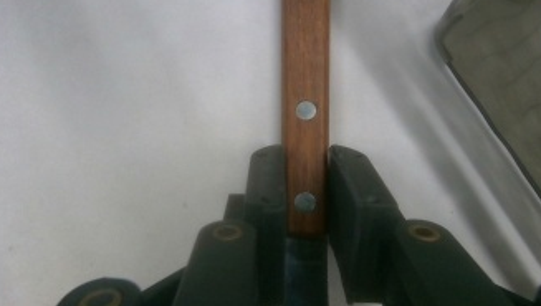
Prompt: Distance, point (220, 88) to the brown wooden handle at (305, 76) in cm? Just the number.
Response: 3.9

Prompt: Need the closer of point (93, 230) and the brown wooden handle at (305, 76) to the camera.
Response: brown wooden handle at (305, 76)

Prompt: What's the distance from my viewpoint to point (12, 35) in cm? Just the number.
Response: 12.9

